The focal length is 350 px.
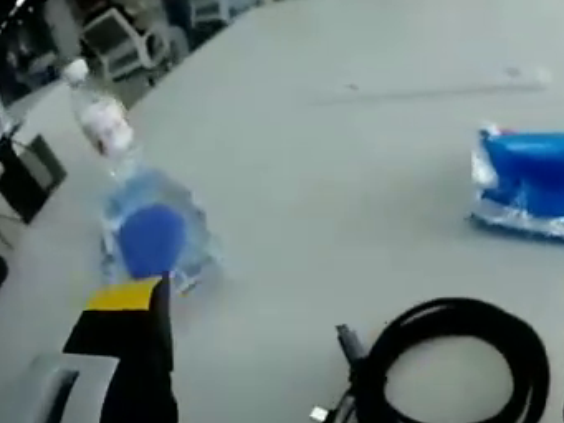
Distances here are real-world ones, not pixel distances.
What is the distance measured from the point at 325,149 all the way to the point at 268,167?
6.1 centimetres

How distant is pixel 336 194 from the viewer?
299 mm

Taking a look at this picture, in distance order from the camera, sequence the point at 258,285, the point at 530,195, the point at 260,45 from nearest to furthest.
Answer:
the point at 530,195
the point at 258,285
the point at 260,45

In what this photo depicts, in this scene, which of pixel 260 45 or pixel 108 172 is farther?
pixel 260 45

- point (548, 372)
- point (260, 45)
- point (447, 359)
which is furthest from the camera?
point (260, 45)

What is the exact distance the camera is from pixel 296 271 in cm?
26.1

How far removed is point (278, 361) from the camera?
218mm

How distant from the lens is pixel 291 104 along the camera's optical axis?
0.436 meters

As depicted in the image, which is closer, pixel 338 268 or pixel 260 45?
pixel 338 268

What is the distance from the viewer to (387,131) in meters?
0.328

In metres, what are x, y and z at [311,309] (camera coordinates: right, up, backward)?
(0.018, -0.068, -0.234)

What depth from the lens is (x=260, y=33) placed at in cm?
74.3

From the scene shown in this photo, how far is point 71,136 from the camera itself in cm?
166.1

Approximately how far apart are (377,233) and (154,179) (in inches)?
10.53

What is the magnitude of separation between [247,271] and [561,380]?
23.0cm

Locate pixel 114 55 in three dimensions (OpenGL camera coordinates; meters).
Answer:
(-1.373, 1.094, -2.334)

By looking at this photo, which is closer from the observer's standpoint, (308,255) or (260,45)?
(308,255)

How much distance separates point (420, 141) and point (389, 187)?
0.204 ft

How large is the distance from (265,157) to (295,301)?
0.595 feet

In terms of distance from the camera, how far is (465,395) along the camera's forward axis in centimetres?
15.4

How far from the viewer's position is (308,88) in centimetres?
45.1

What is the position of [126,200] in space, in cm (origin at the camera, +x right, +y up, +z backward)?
(-18.6, 0.4, -39.2)

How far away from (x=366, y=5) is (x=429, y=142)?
51.7 centimetres
